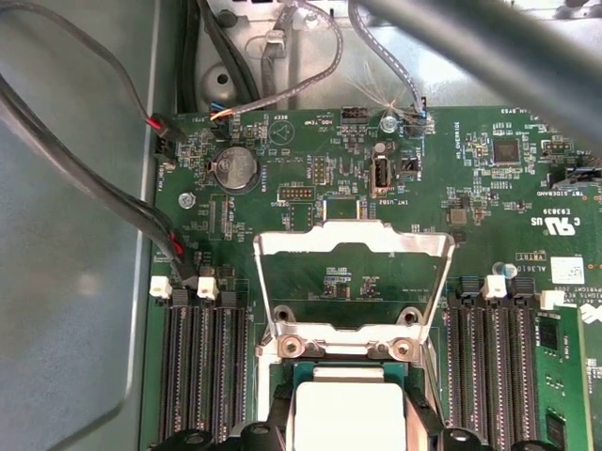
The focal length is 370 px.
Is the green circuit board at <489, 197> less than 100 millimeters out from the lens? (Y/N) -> N
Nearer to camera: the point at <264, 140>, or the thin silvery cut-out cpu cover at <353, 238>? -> For the point at <264, 140> versus the thin silvery cut-out cpu cover at <353, 238>, closer to the camera is the thin silvery cut-out cpu cover at <353, 238>.
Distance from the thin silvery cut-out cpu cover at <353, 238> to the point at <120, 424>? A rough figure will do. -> Going straight from the point at <120, 424> to the thin silvery cut-out cpu cover at <353, 238> covers 127 millimeters.
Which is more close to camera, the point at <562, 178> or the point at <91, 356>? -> Of the point at <562, 178> and the point at <91, 356>, nearest the camera position is the point at <91, 356>.
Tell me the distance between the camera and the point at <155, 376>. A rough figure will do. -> The camera is separated from the point at <155, 376> by 164 millimeters.
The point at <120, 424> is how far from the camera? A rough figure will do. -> Along the camera's viewing axis, the point at <120, 424> is 153 millimeters out.
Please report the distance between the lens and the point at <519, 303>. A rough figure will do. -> The point at <519, 303> lies at roughly 144 millimeters from the camera.
